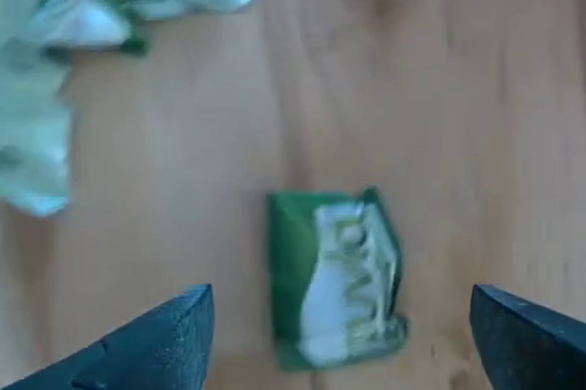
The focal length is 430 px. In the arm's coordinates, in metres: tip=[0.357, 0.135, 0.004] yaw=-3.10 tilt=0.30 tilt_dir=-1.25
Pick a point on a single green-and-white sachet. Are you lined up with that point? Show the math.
Single green-and-white sachet: pixel (335, 280)
Spot straight below the gripper: (348, 295)
Offset right in the picture ~ -0.004 m
Offset up in the picture ~ 0.004 m
Picture right, in the arm's axes = (cos(yaw), sin(yaw)) = (cos(-3.10), sin(-3.10)) = (-0.999, -0.042)
Picture up, in the arm's axes = (-sin(yaw), cos(yaw)) = (0.042, -0.999)
Move = offset right * picture right + offset up * picture up = -0.004 * (-0.999, -0.042) + 0.004 * (0.042, -0.999) = (0.004, -0.004) m
Goal = tip + move = (0.357, 0.135) + (0.004, -0.004) = (0.361, 0.131) m
Distance to move = sqrt(0.004**2 + (-0.004)**2) = 0.006 m
Lined up (within 0.02 m)? 0.006 < 0.02, so yes
